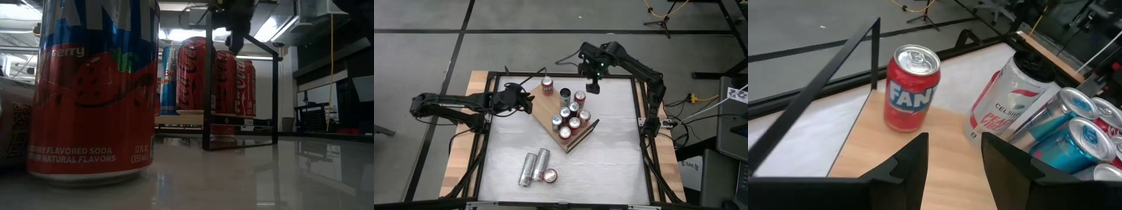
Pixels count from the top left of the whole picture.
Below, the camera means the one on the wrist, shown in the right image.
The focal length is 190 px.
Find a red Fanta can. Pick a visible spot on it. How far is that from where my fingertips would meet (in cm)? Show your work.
Where the fingertips would meet: pixel (954, 140), depth: about 11.0 cm
Red Fanta can: pixel (912, 88), depth: about 21.3 cm
Ahead = object depth - fingertip depth = 21.3 - 11.0 = 10.3 cm
Right of the fingertips: about -3.7 cm
Down from the fingertips: about -4.0 cm
Total distance = sqrt(ahead^2 + right^2 + down^2) = sqrt(10.3^2 + (-3.7)^2 + (-4.0)^2) = 11.7 cm
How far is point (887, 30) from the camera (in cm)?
198.7
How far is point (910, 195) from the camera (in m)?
0.06
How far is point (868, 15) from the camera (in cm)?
206.0
